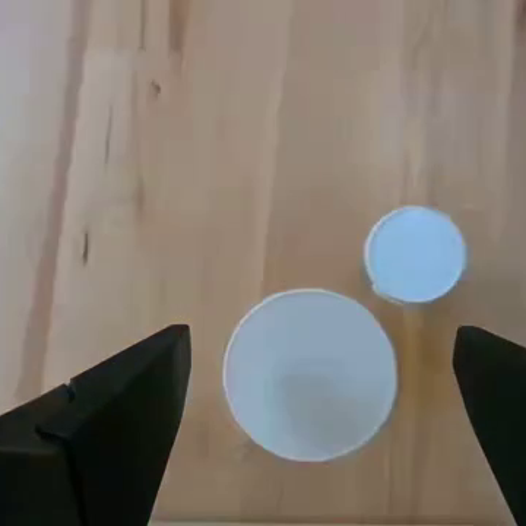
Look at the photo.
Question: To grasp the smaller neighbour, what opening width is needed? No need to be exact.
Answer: 3 cm

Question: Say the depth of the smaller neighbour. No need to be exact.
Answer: 13 cm

